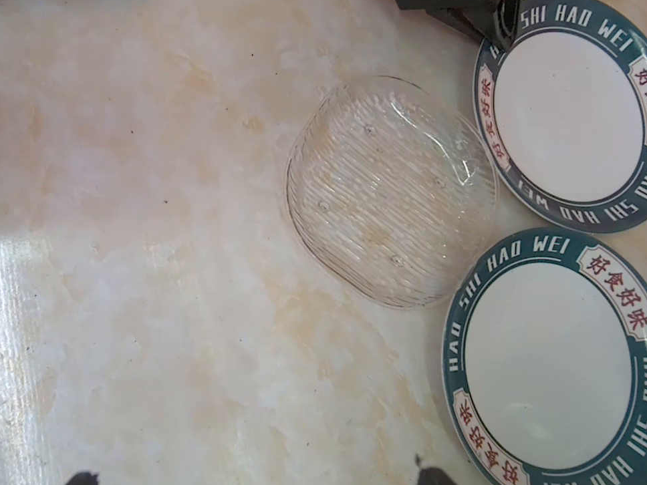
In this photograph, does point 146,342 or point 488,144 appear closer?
point 146,342

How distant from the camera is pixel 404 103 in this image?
0.351m

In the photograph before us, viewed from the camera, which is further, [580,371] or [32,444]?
[580,371]

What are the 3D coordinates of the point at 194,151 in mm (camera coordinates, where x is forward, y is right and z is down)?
(296, -90, -58)

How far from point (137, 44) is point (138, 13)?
0.075ft

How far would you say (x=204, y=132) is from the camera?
0.301 meters

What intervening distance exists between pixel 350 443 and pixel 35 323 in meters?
0.213

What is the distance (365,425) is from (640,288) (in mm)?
224

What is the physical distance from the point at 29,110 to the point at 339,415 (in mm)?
277

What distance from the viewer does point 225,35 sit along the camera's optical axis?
0.316 meters

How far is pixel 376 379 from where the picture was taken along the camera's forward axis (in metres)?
0.312

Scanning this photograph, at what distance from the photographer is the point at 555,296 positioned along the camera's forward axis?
0.357 metres

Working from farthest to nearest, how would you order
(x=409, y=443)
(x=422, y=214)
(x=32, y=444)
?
(x=422, y=214) > (x=409, y=443) > (x=32, y=444)

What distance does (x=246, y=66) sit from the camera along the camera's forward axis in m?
0.317

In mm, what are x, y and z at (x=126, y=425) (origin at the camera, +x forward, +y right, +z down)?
(259, -121, 105)

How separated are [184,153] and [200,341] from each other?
0.118 meters

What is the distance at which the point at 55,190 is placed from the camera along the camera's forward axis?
26.4 cm

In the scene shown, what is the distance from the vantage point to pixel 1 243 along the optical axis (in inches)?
9.87

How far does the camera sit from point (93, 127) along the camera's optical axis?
27.8cm

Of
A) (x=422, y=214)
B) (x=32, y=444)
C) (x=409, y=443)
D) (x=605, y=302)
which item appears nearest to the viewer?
(x=32, y=444)

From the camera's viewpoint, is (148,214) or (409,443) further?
(409,443)

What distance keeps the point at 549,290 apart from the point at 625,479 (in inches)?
4.93

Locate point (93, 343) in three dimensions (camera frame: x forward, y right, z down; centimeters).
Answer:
(26.0, -14.4, 5.8)
